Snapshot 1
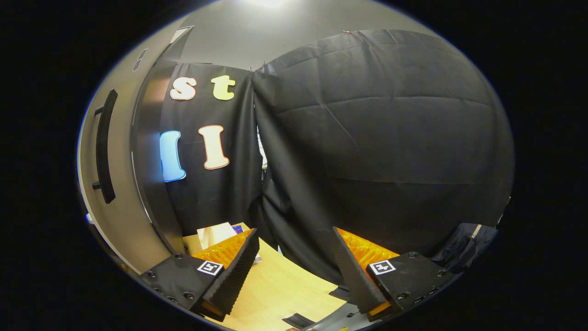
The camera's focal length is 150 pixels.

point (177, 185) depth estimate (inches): 24.1
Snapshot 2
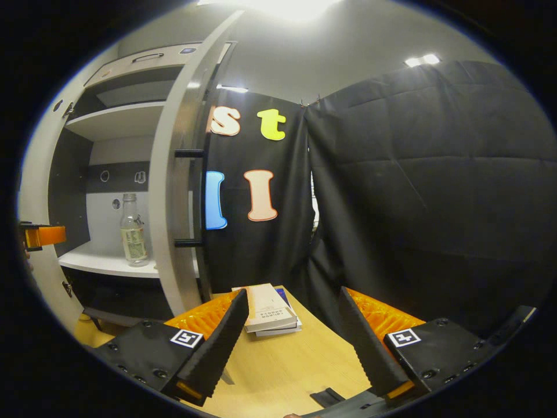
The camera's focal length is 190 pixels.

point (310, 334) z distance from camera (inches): 21.1
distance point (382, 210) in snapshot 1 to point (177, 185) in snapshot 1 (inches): 40.4
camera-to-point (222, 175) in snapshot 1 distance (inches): 33.6
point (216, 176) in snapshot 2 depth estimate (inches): 31.4
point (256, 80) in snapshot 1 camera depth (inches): 36.4
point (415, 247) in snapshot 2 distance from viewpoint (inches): 20.9
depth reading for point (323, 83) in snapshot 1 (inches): 22.1
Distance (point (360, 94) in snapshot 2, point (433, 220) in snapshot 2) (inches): 30.0
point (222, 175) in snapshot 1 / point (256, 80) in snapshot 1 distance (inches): 33.7
